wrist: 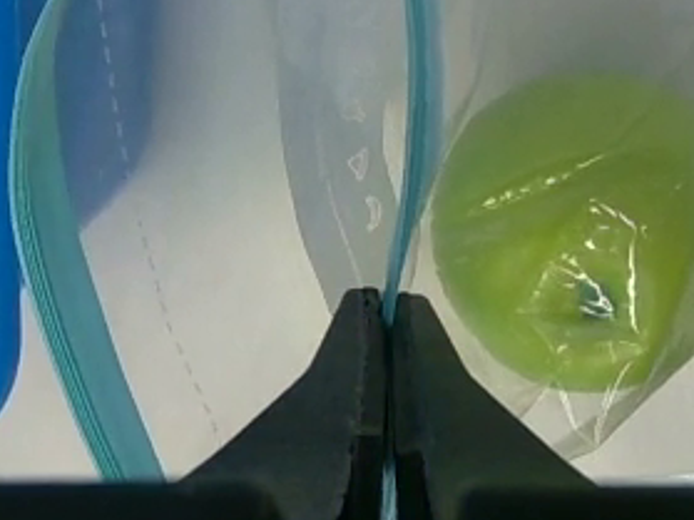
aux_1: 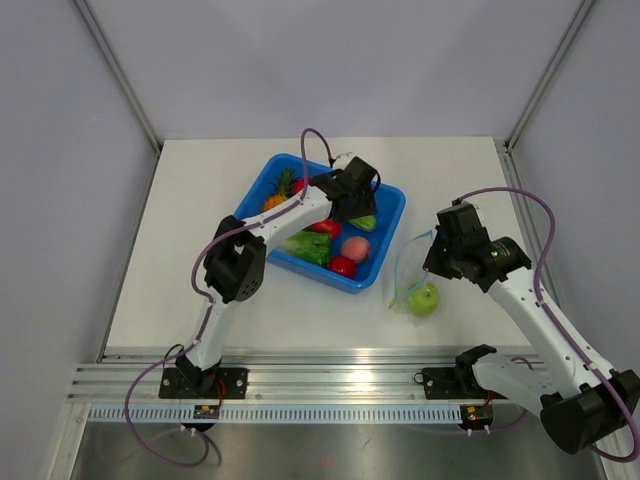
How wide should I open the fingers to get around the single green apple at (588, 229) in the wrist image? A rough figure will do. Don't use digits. seven centimetres
